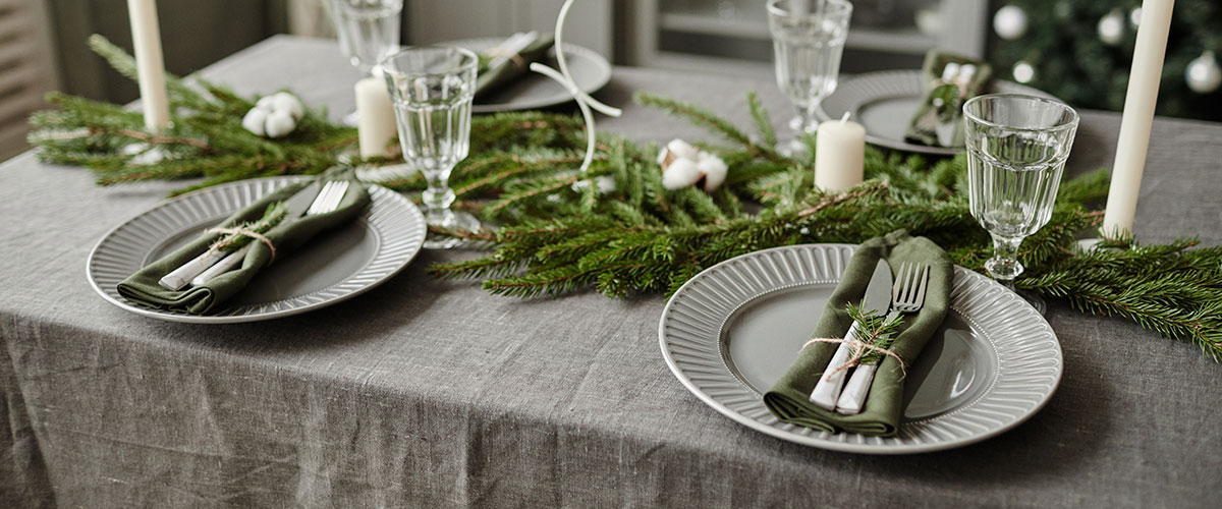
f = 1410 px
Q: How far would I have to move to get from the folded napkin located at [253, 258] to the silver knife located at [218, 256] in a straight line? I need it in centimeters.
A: About 3.5cm.
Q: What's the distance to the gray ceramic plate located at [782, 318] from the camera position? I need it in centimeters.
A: It's roughly 96.3cm from the lens.
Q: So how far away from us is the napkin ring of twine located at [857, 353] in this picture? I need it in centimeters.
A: Maybe 87.6cm.
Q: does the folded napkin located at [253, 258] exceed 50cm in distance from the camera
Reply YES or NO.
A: YES
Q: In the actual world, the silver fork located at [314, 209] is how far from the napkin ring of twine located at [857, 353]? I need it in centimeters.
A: They're about 45.8cm apart.
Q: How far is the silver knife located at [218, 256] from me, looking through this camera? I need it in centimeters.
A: Estimated at 102.6cm.
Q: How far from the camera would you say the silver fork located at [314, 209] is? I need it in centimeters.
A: Around 110.3cm.
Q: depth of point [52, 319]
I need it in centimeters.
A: Close to 100.0cm.
